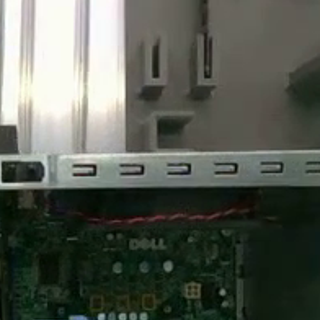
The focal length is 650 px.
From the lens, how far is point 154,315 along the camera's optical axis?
454mm

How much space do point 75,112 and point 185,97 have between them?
0.263 ft

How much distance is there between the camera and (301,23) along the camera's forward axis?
51.2cm

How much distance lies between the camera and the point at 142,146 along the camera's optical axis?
0.459 meters

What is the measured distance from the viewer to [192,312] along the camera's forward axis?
1.507 ft

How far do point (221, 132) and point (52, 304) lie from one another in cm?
17.4

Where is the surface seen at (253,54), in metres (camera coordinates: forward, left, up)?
(0.502, -0.066, 0.075)

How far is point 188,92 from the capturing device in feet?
1.607

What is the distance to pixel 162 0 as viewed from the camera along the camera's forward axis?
1.622 feet

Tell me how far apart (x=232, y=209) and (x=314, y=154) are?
4.5 cm

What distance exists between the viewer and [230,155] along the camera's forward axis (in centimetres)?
31.5

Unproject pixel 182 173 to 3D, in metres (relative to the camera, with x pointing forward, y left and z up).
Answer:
(0.309, -0.009, -0.007)

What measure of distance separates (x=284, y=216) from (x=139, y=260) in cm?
10.8

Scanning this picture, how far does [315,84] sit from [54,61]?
0.184 meters

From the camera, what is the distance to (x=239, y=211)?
326 millimetres

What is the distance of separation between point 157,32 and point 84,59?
0.056 m

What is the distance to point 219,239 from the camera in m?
0.470

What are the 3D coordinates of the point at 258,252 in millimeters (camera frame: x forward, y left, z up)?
(451, -65, -63)
